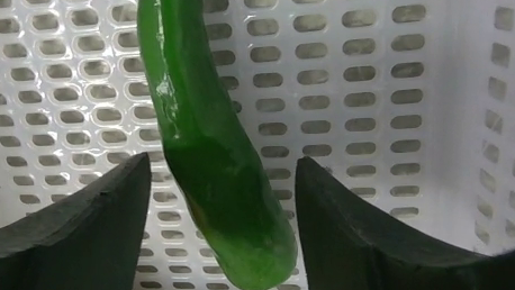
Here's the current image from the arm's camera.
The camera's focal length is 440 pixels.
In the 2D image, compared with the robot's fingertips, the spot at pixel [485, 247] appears lower.
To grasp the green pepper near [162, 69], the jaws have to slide left.
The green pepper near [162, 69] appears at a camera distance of 129 mm.
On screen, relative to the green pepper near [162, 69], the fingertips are lower.
